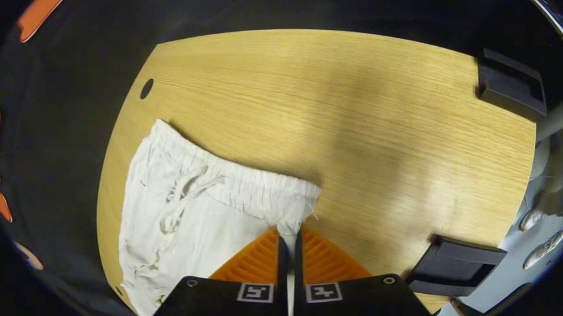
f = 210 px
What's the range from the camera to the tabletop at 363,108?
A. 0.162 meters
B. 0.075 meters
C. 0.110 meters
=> A. 0.162 meters
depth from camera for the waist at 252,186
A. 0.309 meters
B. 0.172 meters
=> B. 0.172 meters
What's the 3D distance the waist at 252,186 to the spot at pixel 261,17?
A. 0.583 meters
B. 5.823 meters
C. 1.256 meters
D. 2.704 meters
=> A. 0.583 meters
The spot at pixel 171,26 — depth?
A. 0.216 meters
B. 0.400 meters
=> B. 0.400 meters
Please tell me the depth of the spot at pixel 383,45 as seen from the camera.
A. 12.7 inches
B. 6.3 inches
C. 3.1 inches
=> B. 6.3 inches
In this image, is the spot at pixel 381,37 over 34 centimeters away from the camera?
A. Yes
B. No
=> B. No
